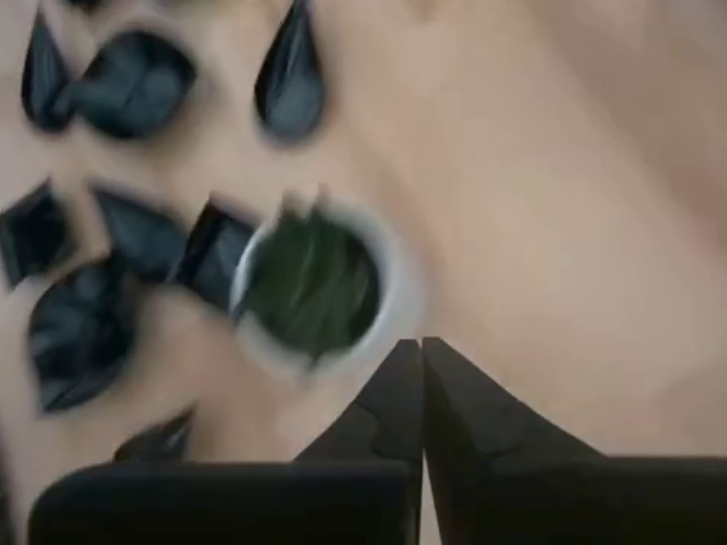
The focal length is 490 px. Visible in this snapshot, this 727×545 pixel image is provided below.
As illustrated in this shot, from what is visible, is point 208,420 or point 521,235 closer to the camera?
point 521,235

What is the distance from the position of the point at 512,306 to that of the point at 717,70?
0.157 metres

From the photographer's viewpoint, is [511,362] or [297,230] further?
[511,362]

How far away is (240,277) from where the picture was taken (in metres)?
0.224

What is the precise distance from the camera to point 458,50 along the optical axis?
0.290m

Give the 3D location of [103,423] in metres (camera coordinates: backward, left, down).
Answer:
(-0.324, 0.170, 0.099)

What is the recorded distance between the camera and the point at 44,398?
31.4 centimetres

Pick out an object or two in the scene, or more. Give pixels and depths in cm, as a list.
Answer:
- cup (314, 285): 20.2 cm

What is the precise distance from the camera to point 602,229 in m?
0.247

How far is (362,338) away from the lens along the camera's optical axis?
0.661 ft

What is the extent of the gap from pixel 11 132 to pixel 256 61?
0.742ft

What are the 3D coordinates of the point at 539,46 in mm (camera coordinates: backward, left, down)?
(-274, -99, -127)

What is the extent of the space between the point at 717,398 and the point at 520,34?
216mm

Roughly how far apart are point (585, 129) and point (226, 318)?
0.234 metres

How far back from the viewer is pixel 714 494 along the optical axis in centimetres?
3.5

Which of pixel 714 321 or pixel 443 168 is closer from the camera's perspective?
pixel 714 321

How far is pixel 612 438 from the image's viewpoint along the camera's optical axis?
0.229 m

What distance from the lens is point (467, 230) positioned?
0.269 meters
